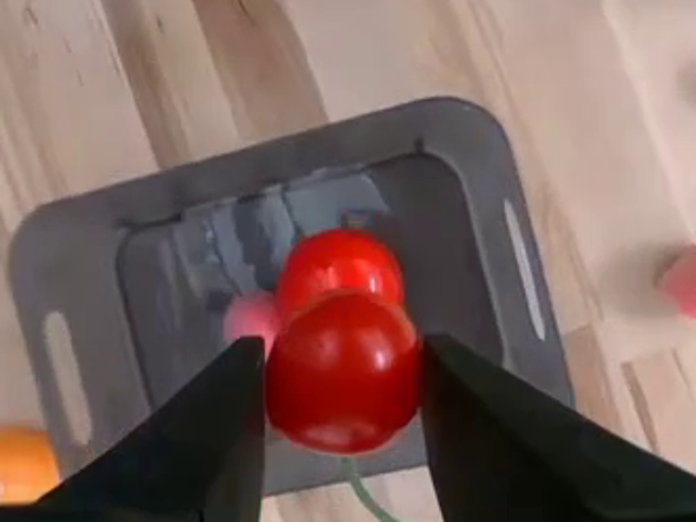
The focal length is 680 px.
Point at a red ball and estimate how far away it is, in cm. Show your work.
Pixel: (335, 262)
Edges: (277, 279), (396, 262)
Size in pixels = sqrt((396 - 277)^2 + (279 - 262)^2) = 120 px
Actual size ≈ 5.2 cm
Depth = focal length * actual size / size in pixels = 680 * 5.2 / 120 = 29.5 cm
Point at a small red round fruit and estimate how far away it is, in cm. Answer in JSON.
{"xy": [341, 373], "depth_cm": 9.7}
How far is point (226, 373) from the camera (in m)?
0.090
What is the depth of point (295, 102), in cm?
33.4
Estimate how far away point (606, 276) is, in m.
0.314
